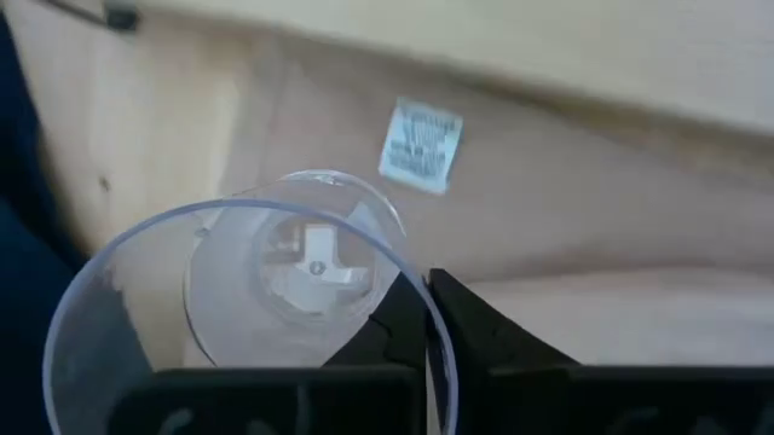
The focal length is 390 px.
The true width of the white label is 2.6 cm.
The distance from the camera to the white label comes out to 14.6 cm.
